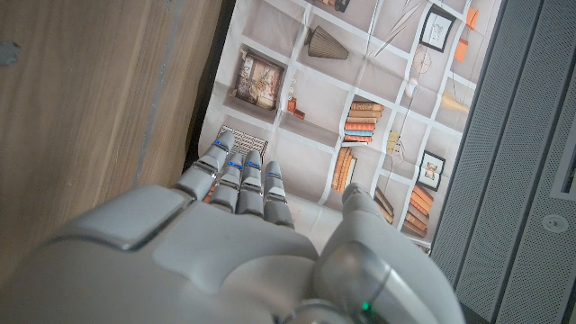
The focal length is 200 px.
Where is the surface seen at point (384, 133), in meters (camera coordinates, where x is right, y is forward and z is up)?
(0.309, 0.657, 0.107)

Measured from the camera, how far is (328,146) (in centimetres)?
61.6

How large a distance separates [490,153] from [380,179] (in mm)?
1082

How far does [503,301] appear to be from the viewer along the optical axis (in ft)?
3.311

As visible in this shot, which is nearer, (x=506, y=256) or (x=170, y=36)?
(x=170, y=36)

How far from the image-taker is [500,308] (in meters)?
1.015

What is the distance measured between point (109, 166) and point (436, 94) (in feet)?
2.846

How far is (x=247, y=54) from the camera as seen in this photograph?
1.814ft

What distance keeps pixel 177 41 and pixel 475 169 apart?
1.659 metres

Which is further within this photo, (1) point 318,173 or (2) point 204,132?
(1) point 318,173

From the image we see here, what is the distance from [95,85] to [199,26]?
29.7cm

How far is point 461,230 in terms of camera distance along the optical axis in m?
1.255

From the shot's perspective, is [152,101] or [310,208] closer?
[152,101]

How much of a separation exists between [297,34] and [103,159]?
1.767ft

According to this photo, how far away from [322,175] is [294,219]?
0.154 metres

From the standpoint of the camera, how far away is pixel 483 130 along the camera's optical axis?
127.8cm

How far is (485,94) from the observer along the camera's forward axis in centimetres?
132.0

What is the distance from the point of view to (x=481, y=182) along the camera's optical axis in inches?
48.18

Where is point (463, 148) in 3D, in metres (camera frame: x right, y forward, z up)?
(1.173, 1.352, 0.124)

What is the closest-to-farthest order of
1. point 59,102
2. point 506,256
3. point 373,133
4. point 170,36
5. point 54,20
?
point 54,20 → point 59,102 → point 170,36 → point 373,133 → point 506,256

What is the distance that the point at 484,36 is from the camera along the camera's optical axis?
0.683 metres

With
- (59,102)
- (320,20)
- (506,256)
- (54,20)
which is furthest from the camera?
(506,256)

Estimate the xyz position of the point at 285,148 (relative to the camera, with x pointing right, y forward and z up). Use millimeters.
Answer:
(-14, 586, 54)
